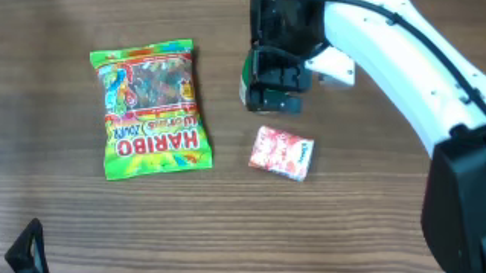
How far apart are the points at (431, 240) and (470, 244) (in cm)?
5.5
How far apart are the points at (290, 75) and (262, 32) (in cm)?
5.7
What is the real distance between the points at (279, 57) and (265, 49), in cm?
2.0
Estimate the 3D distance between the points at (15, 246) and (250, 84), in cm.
30.6
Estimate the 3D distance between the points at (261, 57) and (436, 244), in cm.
31.4
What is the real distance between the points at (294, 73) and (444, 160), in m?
0.330
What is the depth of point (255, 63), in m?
0.772
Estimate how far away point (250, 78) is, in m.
0.778
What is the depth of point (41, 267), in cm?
68.6
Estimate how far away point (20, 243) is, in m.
0.659
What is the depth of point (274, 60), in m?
0.767
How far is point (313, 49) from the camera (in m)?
0.728
